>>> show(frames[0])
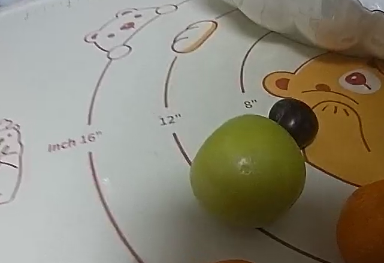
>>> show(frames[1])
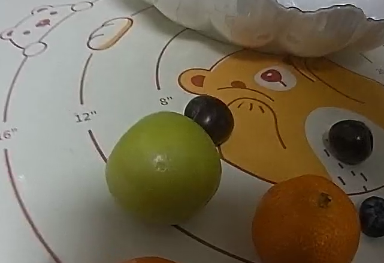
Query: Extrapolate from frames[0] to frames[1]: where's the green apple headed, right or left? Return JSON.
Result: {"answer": "left"}
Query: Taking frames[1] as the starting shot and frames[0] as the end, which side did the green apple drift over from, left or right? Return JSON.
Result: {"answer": "left"}
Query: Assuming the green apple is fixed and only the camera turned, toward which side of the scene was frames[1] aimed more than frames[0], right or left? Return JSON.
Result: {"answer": "right"}
